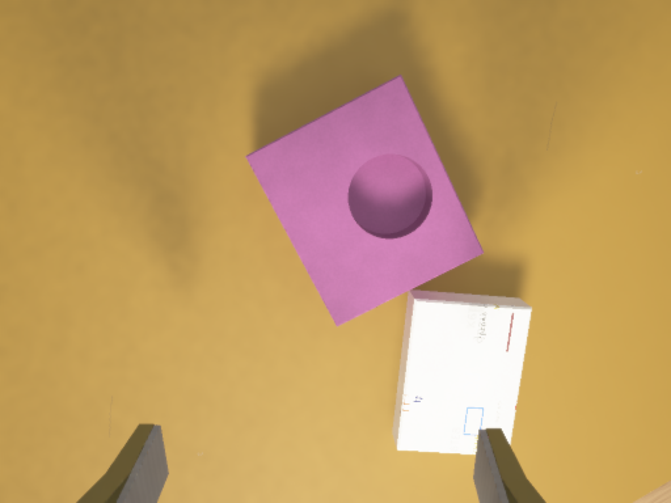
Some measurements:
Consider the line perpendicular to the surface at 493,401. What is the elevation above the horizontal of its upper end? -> roughly 90°
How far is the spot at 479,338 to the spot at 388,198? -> roughly 5.9 cm
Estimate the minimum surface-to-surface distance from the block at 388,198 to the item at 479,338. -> roughly 0.6 cm
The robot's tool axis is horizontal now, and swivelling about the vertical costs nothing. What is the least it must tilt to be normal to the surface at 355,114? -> roughly 90°
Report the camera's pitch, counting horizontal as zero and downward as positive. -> roughly 79°
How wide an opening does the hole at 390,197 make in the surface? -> roughly 2.7 cm
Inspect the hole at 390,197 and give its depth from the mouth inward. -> roughly 1.1 cm
